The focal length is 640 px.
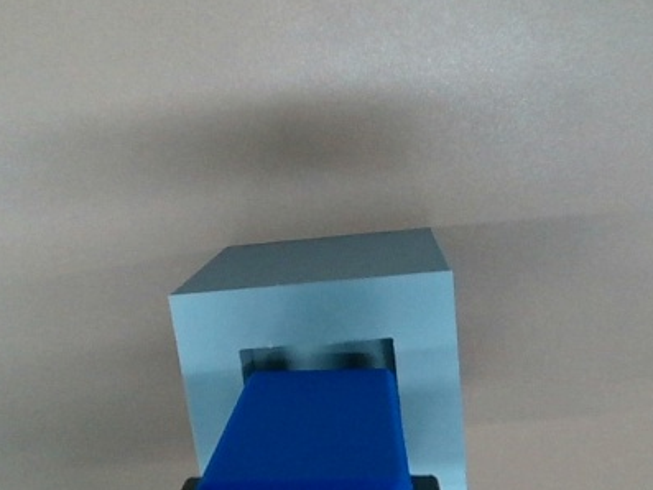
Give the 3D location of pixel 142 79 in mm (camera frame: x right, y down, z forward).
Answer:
(-77, -69, 272)

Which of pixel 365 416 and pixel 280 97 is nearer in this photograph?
pixel 365 416

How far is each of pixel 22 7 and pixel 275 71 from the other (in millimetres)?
108

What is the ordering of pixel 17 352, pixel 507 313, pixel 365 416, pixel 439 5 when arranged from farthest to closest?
pixel 17 352 → pixel 507 313 → pixel 439 5 → pixel 365 416

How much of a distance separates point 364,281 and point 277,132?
9.8 centimetres

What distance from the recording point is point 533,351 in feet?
0.92

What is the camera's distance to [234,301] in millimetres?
205

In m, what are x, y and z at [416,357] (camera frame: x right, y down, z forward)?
(0.029, 0.037, 0.204)

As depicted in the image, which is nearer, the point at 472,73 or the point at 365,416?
the point at 365,416

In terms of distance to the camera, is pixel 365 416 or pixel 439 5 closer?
pixel 365 416

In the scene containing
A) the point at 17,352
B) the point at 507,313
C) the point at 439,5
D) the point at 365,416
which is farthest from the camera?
the point at 17,352

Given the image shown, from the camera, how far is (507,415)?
0.29 m

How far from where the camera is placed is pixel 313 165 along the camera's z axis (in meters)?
0.27

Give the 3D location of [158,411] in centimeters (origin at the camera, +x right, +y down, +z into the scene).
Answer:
(-7.9, 7.9, 30.0)

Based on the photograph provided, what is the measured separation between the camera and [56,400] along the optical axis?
0.995 ft

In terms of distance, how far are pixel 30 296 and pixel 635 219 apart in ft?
0.89

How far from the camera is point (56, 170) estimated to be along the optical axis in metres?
0.28

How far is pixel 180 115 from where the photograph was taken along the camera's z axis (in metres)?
0.27

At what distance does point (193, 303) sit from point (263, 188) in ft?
0.28

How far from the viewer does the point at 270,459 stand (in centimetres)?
14.4

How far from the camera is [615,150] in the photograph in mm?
262

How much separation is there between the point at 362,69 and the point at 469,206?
0.07 metres

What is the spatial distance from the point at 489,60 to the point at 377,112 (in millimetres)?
50
